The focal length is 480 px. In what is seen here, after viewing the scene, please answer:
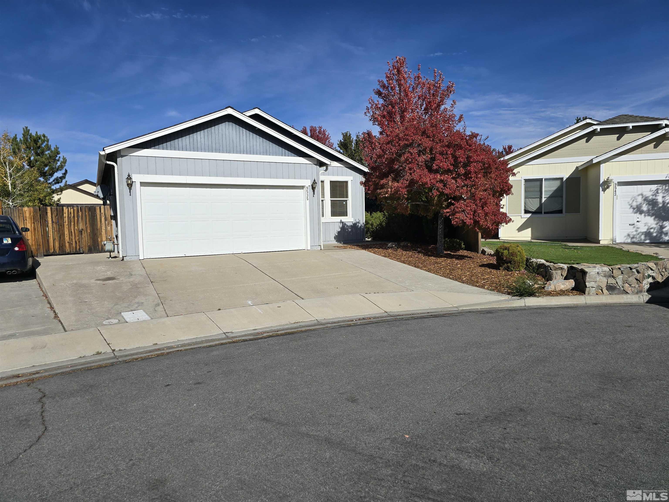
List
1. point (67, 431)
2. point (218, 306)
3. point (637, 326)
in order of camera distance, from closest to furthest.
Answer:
point (67, 431), point (637, 326), point (218, 306)

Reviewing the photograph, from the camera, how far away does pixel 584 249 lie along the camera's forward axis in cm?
1508

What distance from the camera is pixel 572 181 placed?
18688 mm

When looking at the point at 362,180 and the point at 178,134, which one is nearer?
the point at 178,134

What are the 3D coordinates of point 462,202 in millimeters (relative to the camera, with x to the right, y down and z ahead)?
(3656, -1386, 13578)

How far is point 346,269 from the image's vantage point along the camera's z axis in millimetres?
12969

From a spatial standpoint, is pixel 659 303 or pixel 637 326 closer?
pixel 637 326

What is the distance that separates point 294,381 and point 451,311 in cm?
470

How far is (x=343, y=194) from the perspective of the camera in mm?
19922

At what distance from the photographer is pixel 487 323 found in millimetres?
8102

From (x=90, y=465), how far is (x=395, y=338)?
4.54 m

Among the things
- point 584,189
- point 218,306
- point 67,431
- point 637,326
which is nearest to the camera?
point 67,431

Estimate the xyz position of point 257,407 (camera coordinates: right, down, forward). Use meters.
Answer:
(-0.76, 1.54, 4.68)

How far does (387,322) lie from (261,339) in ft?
7.57

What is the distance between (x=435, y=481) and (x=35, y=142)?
39167mm

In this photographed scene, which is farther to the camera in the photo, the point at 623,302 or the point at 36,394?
the point at 623,302

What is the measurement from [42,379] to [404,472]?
4.66 metres

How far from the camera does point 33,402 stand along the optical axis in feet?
16.4

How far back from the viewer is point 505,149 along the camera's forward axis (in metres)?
38.9

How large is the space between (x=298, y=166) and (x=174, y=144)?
13.3 ft

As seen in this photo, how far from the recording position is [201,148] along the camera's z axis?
1460 centimetres

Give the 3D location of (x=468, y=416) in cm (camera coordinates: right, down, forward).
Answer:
(125, 153, 443)

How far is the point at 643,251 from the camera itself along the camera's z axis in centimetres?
1429
